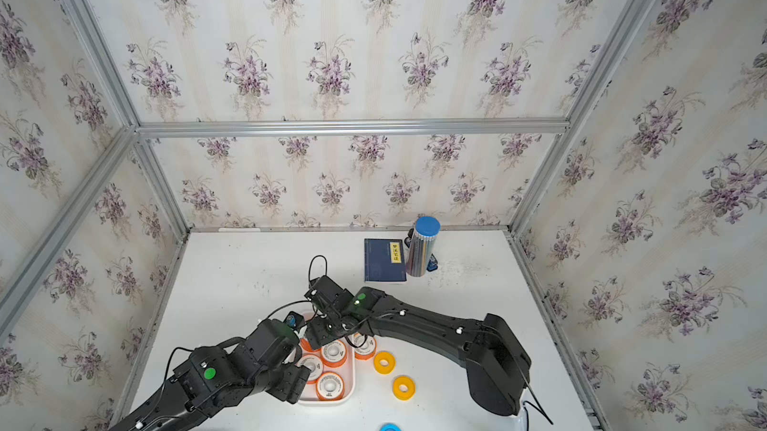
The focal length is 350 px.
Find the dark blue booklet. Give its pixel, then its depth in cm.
(384, 258), 114.0 cm
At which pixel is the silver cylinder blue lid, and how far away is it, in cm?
(422, 251), 100.9 cm
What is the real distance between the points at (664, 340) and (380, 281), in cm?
67.2
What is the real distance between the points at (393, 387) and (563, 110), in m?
0.88
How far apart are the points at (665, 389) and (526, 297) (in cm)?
38.7
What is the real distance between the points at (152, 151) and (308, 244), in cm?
54.6
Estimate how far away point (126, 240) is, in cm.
96.1
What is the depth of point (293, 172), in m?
1.11
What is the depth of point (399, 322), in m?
0.57
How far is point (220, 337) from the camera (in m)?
0.54
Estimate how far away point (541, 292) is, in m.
1.12
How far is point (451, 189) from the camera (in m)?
1.18
